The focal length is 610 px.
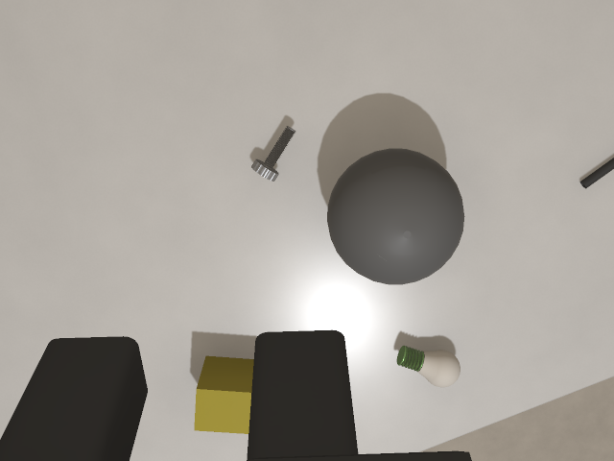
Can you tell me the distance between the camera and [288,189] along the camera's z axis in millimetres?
331

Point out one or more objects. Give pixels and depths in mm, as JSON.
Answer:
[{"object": "ball", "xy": [395, 216], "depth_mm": 269}, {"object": "bulb", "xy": [431, 365], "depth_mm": 341}, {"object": "bolt", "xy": [273, 157], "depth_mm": 317}]

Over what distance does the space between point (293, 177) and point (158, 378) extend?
14.2 centimetres

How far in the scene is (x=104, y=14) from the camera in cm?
30.6

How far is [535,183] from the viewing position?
0.334 m

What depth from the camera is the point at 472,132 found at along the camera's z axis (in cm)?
32.6

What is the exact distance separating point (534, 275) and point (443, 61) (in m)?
0.131

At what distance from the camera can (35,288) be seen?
13.45 inches

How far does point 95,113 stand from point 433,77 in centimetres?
17.6

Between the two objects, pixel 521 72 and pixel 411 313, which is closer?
pixel 521 72

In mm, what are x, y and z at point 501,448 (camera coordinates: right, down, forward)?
(413, 462, 1303)

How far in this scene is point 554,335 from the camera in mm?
358

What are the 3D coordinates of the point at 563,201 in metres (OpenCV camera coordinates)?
(0.141, -0.016, 0.337)

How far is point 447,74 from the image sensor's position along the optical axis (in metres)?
0.318

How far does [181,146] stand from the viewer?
324mm

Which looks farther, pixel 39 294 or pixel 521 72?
pixel 39 294

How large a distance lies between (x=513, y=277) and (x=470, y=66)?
120mm
